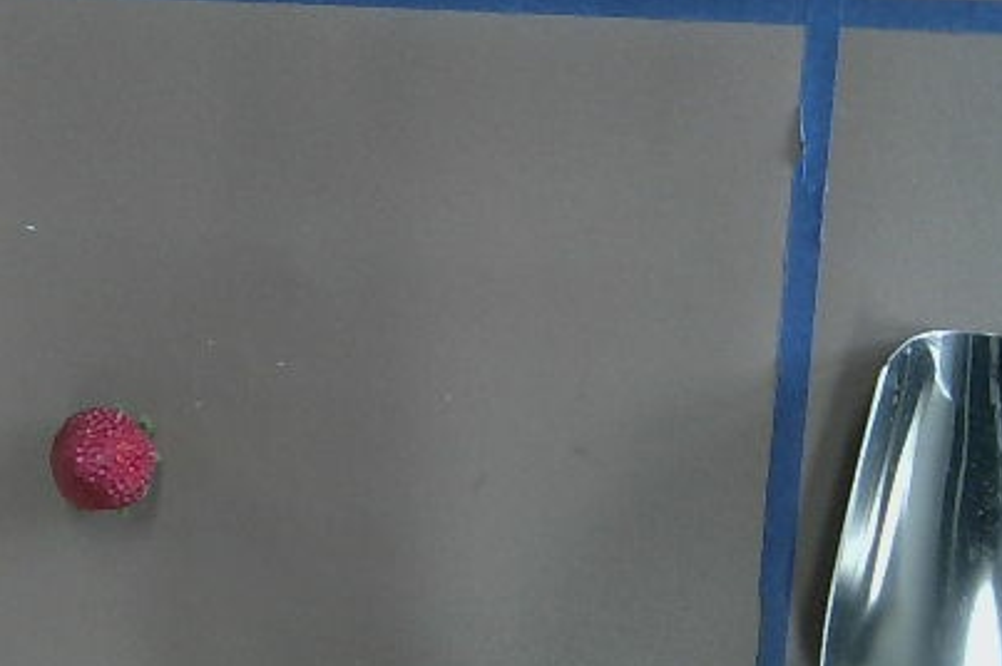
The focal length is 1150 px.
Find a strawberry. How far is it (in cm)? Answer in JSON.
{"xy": [105, 458], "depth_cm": 34.1}
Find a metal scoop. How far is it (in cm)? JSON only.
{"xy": [1000, 649], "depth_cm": 33.5}
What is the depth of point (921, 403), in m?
0.340
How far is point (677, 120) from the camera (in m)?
0.350
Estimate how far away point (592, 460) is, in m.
0.356
